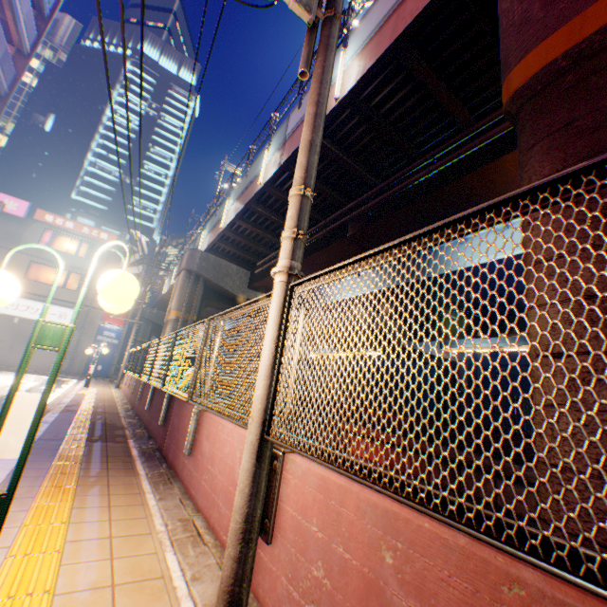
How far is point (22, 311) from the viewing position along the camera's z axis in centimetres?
2353

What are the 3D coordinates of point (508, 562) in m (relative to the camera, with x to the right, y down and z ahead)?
(0.70, 0.88, 1.03)

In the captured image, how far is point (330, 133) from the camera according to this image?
32.4 feet

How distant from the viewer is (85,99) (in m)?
53.7

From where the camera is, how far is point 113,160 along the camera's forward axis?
54531 mm

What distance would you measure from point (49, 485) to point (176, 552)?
6.80ft

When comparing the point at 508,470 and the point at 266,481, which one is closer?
the point at 266,481

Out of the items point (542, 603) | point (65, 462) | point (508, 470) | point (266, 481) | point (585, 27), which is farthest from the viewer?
point (508, 470)

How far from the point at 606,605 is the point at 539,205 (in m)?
1.21

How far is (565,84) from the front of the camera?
9.09 feet

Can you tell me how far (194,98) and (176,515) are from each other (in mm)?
80384

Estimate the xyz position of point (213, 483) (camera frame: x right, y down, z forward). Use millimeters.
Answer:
(-947, 1899, 3207)

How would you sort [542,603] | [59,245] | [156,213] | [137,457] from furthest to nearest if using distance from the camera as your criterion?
1. [156,213]
2. [59,245]
3. [137,457]
4. [542,603]

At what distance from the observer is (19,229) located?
24391mm

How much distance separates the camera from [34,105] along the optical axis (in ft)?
162

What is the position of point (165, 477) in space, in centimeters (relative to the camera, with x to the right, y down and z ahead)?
(-191, 241, 420)

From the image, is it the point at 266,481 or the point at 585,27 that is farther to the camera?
the point at 585,27

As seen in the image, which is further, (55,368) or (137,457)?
(137,457)

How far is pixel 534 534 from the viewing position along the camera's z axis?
858mm

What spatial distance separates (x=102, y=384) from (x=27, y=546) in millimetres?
20559

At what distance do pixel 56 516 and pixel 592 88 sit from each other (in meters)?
6.10

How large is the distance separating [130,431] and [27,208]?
90.9 ft

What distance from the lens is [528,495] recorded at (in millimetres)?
9289
